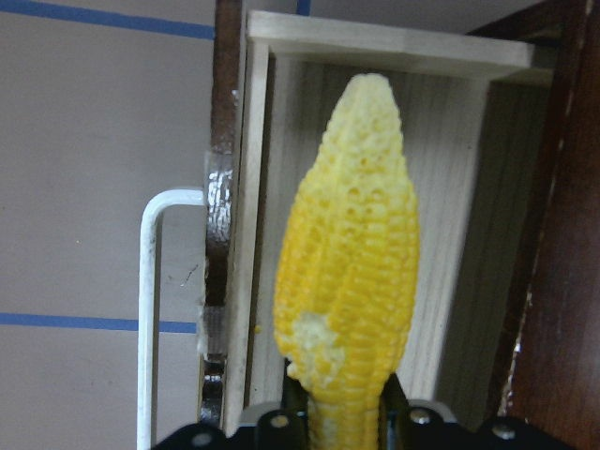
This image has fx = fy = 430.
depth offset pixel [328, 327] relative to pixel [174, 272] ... -24.9 cm
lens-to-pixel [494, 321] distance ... 28.2 cm
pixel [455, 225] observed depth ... 26.5 cm
